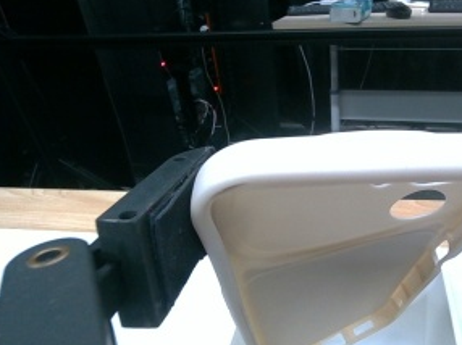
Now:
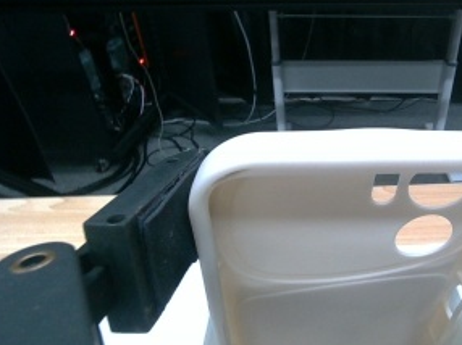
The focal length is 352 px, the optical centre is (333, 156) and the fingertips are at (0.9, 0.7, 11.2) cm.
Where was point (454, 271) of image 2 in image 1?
[443, 231]
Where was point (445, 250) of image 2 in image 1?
[435, 214]
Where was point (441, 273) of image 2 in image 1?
[431, 231]
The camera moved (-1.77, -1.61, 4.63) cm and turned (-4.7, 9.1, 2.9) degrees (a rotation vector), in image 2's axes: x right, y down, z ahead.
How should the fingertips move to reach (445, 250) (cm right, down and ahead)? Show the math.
Match in image 1: (435, 214)
Lens distortion: small
With the camera's turn undone = (435, 214) rotated by (4.7, -9.1, -2.9) degrees = (378, 180)
Parallax in y = 180 - 250 = -70 px
Pixels from centre = 180 - 156 = 24 px
Depth = (focal length * move down - pixels from centre * move ahead) / parallax = (352 * (-1.61) - 24 * 4.63) / (-70) = (-566.72 - 111.12) / (-70) = -677.84 / (-70) = 9.7 cm
Right of the camera = (x - centre x) * depth / focal length = (445 - 333) * 9.7 / 352 = 3.1 cm
Down from the camera = (y - centre y) * depth / focal length = (250 - 156) * 9.7 / 352 = 2.6 cm
From the fingertips = (right, down, depth) - fingertips = (3.1, 2.6, 9.7) - (0.9, 0.7, 11.2) = (2.2, 1.9, -1.5) cm
Between the fingers? maybe
